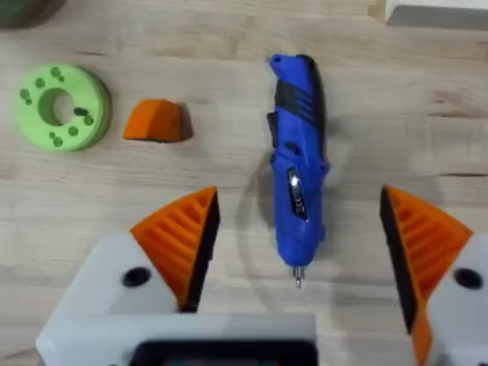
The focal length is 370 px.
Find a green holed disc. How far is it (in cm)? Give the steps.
Location: (54, 79)
Endpoints: (15, 107), (110, 107)
Size in pixels = 110 - 15 = 95 px
Physical size ≈ 9.0 cm
Depth = focal length × physical size / size in pixels = 370 × 9.0 / 95 = 35.1 cm
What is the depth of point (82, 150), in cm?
39.1
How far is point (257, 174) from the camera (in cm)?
38.8
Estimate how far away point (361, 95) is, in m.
0.38
